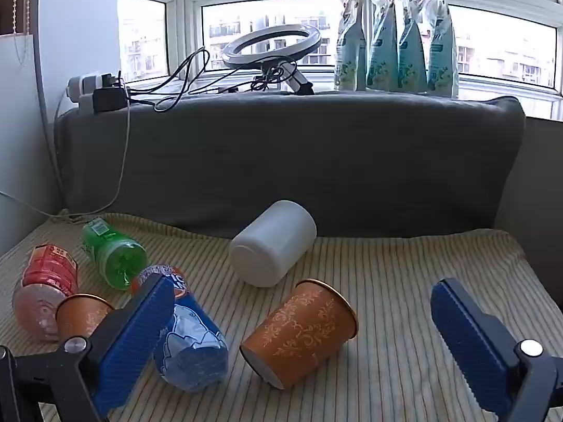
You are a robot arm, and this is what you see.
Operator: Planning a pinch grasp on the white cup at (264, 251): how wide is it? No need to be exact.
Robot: 7 cm
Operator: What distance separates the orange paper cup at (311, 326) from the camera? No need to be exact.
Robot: 23 cm
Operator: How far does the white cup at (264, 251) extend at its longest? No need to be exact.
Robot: 11 cm
